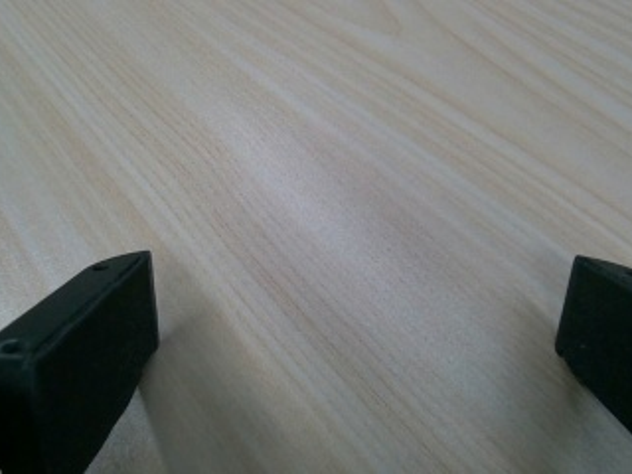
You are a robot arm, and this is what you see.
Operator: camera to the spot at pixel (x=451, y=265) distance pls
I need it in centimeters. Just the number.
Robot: 10.7
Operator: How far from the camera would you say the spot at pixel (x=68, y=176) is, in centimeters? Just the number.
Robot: 12.0
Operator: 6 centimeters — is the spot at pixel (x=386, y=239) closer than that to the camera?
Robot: No.
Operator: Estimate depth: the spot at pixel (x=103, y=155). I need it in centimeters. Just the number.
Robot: 12.3
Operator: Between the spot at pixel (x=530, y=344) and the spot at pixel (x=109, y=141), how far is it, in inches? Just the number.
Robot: 4.9
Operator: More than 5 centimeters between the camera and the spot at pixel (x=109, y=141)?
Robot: Yes.
